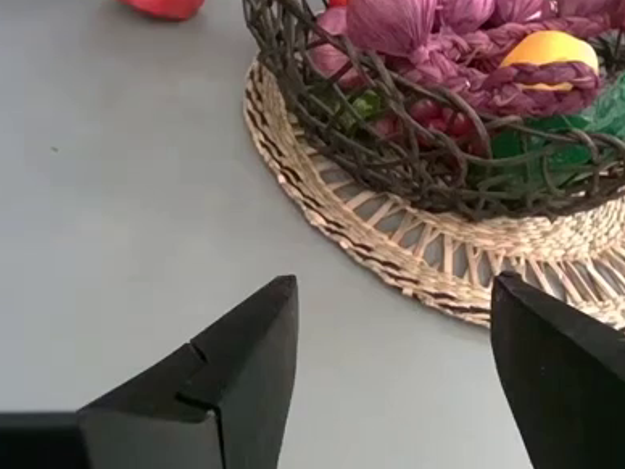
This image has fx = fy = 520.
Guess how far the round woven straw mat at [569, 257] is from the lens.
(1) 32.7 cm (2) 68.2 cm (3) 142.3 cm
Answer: (1)
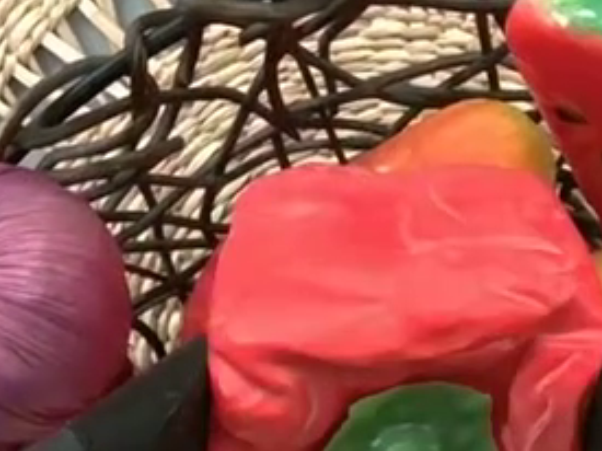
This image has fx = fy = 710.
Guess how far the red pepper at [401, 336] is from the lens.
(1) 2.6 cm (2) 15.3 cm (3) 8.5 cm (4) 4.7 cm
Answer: (3)
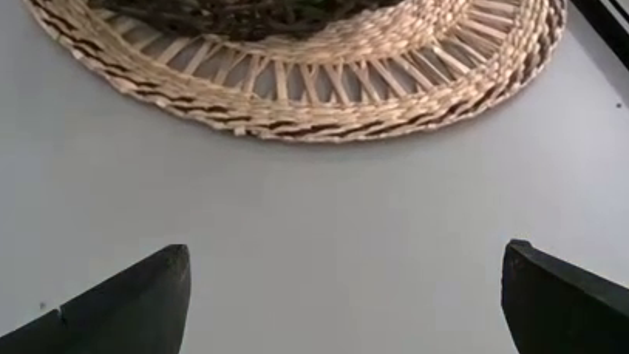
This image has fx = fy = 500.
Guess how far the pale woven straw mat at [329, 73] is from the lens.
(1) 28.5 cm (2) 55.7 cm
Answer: (1)
